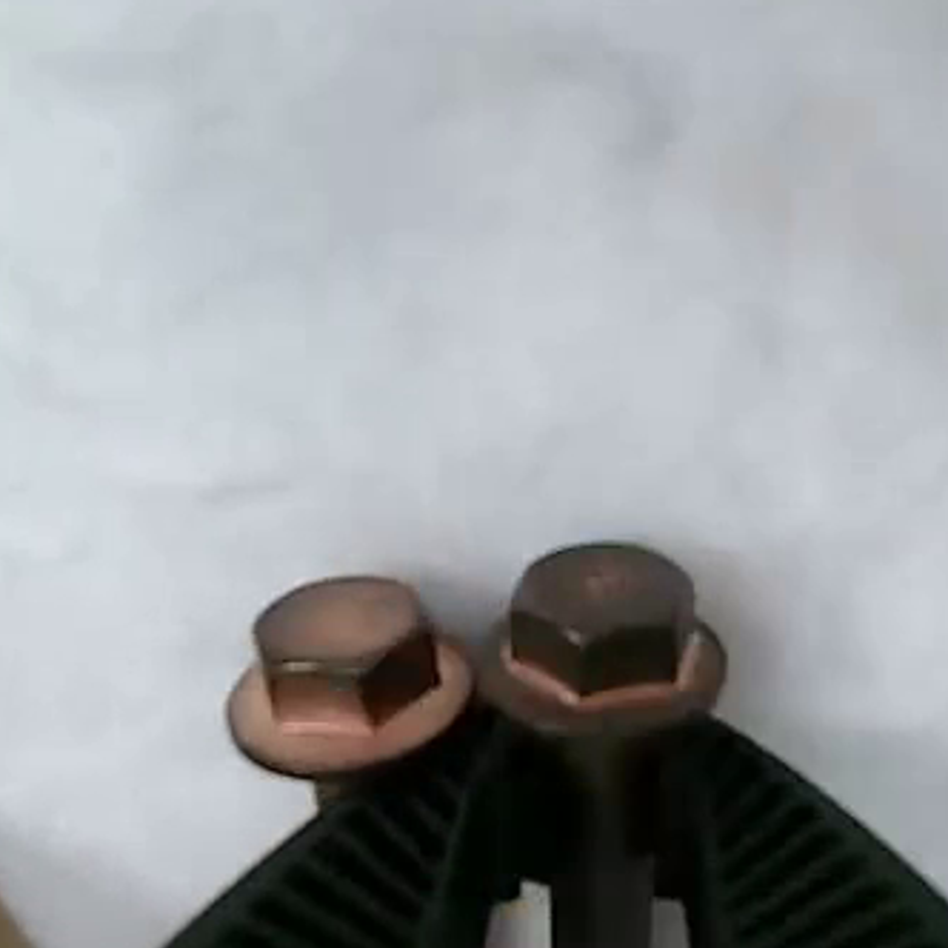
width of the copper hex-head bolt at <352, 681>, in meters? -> 0.019 meters
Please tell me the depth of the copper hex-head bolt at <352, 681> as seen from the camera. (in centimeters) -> 10.7 centimeters
